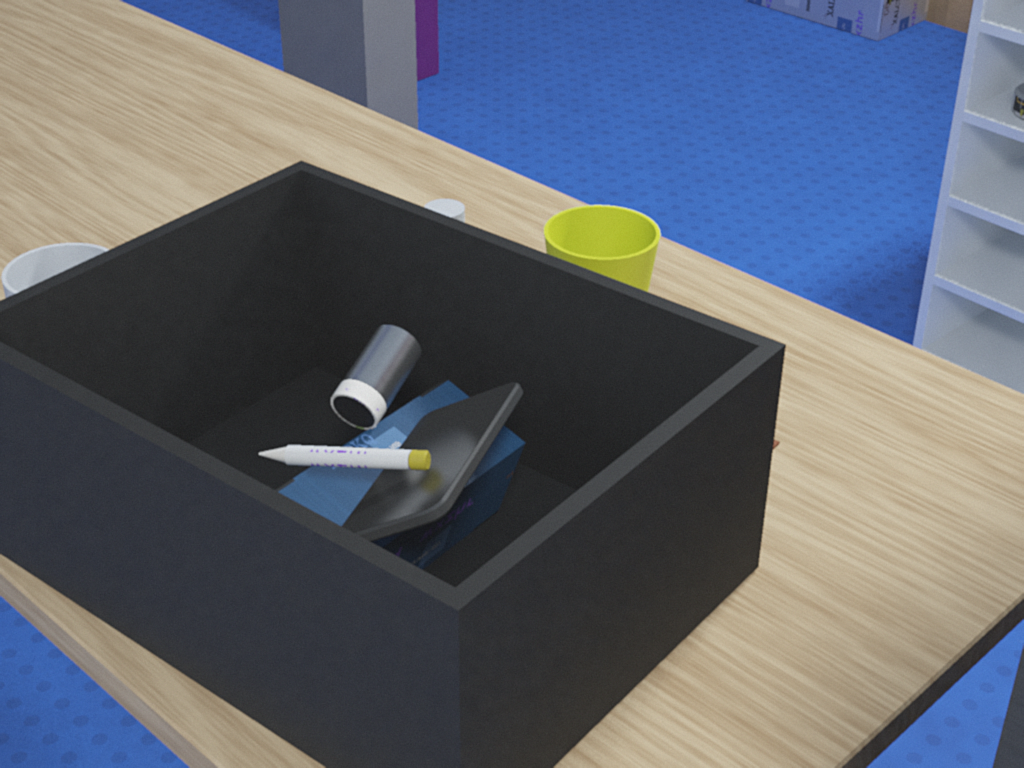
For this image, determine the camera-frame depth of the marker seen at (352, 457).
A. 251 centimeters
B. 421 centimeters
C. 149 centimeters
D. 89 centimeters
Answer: D
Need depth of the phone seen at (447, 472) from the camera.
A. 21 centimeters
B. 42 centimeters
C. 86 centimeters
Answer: C
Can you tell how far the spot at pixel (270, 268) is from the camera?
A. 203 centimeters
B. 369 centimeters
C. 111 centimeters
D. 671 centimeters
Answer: C
